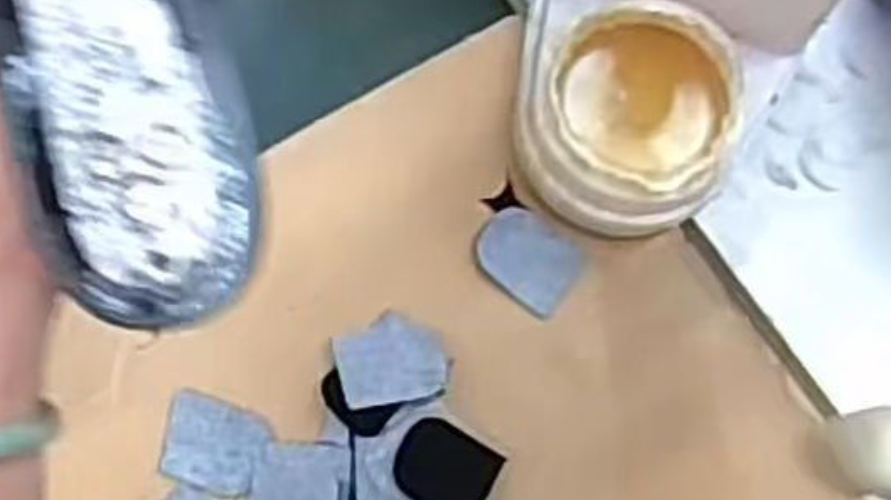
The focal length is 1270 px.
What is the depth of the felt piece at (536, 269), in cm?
47.6
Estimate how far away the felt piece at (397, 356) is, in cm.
45.3
